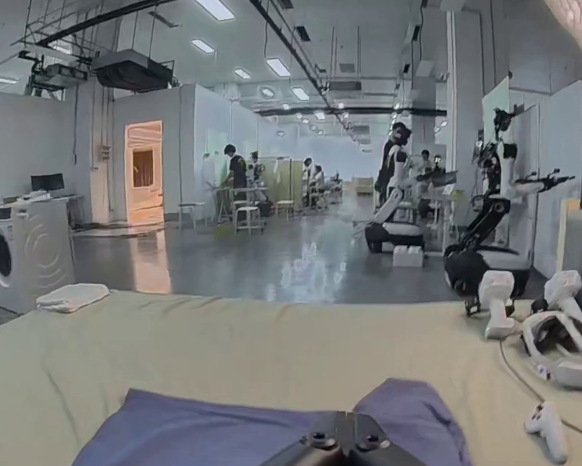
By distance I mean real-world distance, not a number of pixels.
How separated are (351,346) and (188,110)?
281.70 inches

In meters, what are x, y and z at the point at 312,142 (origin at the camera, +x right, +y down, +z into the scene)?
(0.434, -1.919, 7.454)

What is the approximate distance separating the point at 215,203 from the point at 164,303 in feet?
20.684

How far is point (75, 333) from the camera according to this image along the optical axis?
96.0 cm

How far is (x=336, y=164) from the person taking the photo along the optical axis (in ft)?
24.397

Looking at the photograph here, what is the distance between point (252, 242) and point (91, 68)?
4943 millimetres

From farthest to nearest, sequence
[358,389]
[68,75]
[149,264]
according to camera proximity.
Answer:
1. [68,75]
2. [149,264]
3. [358,389]

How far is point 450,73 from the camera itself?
5.498 meters

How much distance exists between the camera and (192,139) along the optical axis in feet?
23.104

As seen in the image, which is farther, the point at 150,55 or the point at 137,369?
the point at 150,55

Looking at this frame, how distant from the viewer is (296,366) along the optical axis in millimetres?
777

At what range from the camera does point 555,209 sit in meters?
2.547

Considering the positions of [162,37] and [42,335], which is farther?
[162,37]

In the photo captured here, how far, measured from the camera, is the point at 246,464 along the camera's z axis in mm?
470

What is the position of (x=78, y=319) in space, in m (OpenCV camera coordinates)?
(-0.739, 0.277, 1.073)

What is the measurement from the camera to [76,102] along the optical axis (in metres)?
6.787

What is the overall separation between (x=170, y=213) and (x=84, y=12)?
16.556 feet

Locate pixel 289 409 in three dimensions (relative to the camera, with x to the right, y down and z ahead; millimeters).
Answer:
(-12, 326, 610)

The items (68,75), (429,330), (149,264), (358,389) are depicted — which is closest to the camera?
(358,389)

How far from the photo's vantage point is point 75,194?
7014 mm

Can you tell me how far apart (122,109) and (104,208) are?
220.9 cm

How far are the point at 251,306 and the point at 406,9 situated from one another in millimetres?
7908

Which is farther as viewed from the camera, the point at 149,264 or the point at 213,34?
the point at 213,34
